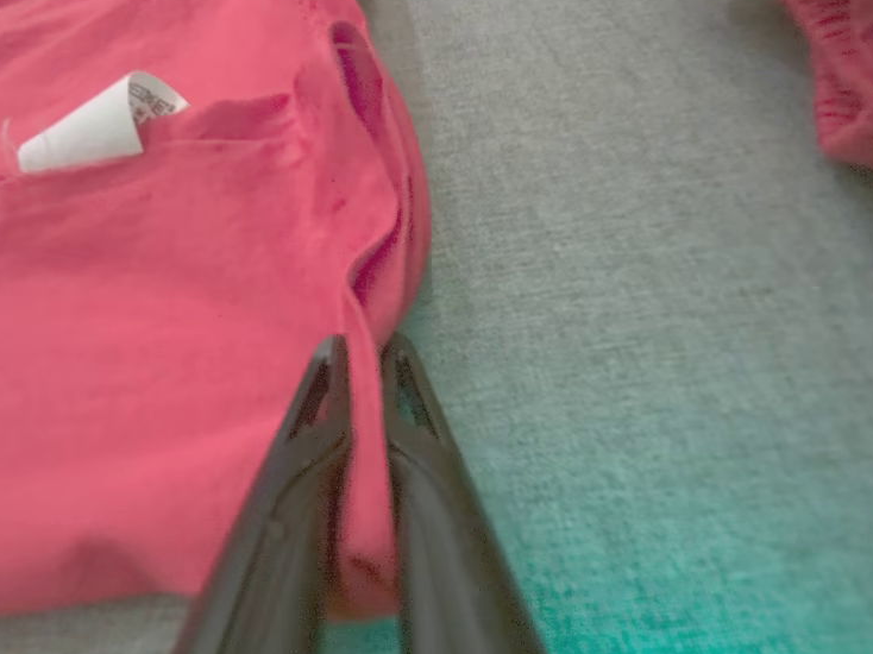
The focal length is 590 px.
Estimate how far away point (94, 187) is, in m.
0.13
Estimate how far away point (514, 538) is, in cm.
8.3
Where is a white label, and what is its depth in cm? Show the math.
Pixel: (94, 137)
Edge pixels: (49, 169), (170, 89)
Size in pixels = √((170 - 49)² + (169 - 89)²) = 145 px
True size ≈ 3.2 cm
Distance from the camera = focal length · true size / size in pixels = 590 · 3.2 / 145 = 13.0 cm
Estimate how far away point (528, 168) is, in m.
0.12
